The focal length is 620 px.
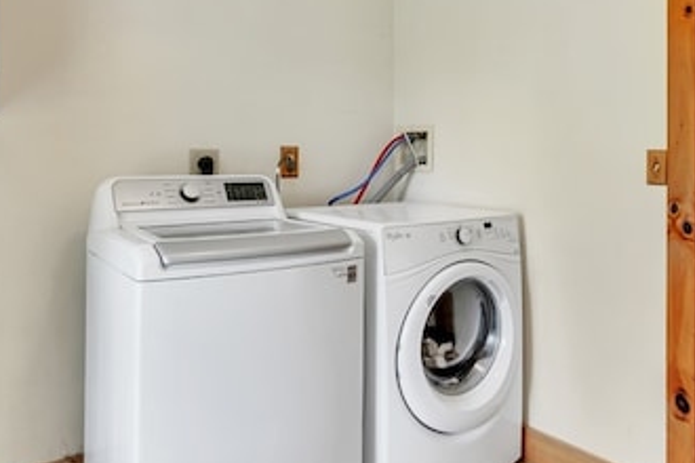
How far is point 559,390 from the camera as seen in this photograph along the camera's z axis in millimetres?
2120

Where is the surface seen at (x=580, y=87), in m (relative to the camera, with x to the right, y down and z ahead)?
(0.77, -0.48, 1.93)

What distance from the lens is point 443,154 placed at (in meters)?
2.48

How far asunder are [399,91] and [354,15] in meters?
0.38

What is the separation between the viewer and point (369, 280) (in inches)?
71.1

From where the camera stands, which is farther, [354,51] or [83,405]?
[354,51]

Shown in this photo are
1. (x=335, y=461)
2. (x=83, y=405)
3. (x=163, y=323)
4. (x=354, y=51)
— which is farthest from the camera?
(x=354, y=51)

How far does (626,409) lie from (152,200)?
1.57 meters

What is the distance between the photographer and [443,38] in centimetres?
242

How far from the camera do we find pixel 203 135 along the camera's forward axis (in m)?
2.21

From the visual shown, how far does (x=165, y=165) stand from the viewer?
7.06 feet

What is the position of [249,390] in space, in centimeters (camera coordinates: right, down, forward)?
(-23, 37, 156)

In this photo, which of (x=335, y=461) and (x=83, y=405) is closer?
(x=335, y=461)

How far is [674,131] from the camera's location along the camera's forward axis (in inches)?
65.2

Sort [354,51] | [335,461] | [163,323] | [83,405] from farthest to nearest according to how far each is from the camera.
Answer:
[354,51] → [83,405] → [335,461] → [163,323]

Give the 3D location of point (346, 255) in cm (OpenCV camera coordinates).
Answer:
(0, 6, 168)

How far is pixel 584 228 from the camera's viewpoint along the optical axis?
1967mm

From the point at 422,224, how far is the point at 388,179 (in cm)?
87

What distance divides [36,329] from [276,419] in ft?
2.86

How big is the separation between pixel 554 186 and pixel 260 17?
125 centimetres

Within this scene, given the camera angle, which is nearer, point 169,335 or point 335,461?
point 169,335

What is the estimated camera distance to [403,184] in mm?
2694

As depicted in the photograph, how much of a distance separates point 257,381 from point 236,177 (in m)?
0.74
